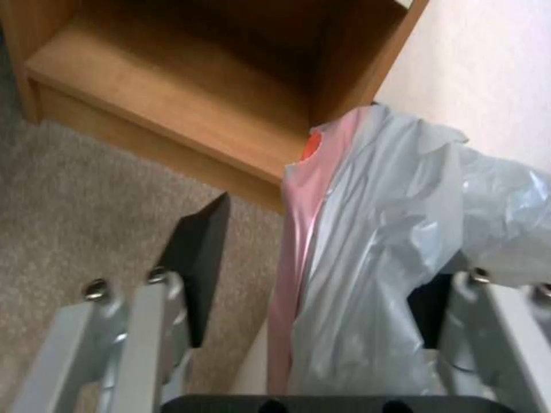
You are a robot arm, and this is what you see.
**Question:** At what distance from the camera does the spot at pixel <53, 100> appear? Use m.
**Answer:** 0.342 meters

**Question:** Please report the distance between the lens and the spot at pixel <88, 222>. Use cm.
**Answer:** 32.1 centimeters

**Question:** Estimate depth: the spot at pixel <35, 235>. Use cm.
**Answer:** 29.5 centimeters

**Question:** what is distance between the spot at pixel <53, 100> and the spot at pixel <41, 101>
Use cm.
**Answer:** 1.8 centimeters

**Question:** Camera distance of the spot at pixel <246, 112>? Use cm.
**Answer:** 41.4 centimeters

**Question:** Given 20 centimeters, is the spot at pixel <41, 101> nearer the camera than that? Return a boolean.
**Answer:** false

